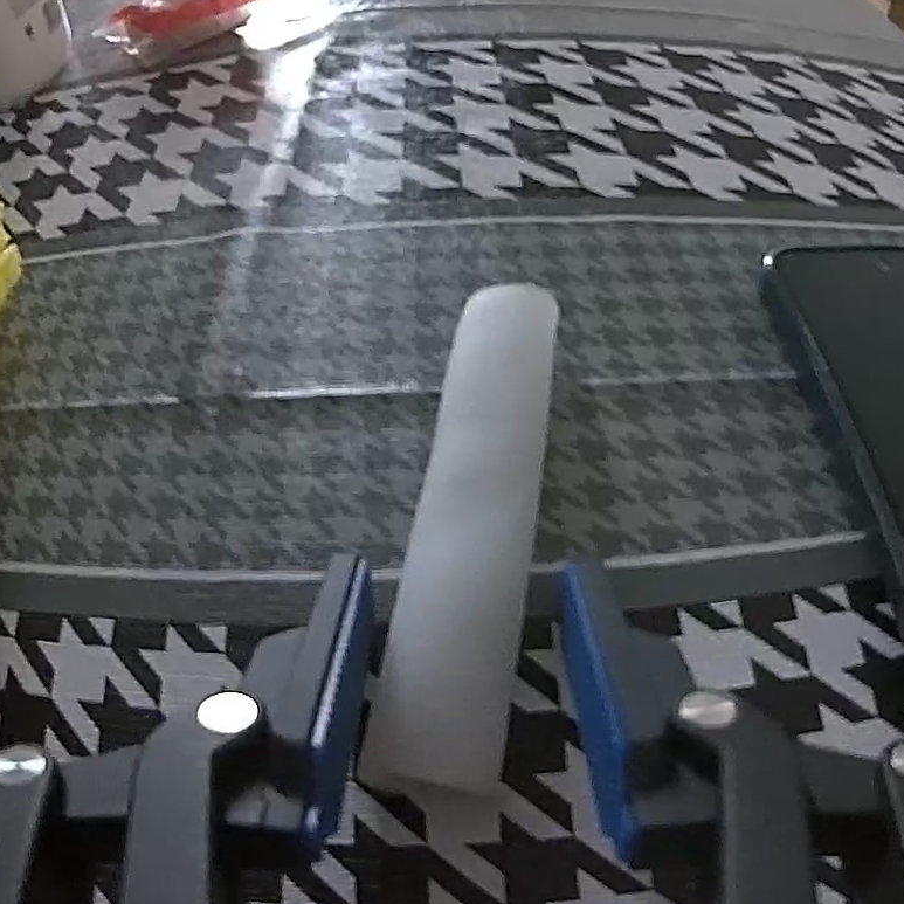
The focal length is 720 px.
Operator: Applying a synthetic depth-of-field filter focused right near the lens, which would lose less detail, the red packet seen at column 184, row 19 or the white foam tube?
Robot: The white foam tube.
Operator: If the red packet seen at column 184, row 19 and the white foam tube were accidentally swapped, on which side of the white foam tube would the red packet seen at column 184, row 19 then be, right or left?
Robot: Right.
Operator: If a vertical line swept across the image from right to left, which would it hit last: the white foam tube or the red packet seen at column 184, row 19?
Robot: The red packet.
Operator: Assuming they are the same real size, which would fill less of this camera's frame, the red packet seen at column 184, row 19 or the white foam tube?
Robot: The red packet.
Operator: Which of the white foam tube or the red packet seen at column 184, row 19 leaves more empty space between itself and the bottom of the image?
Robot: The red packet.
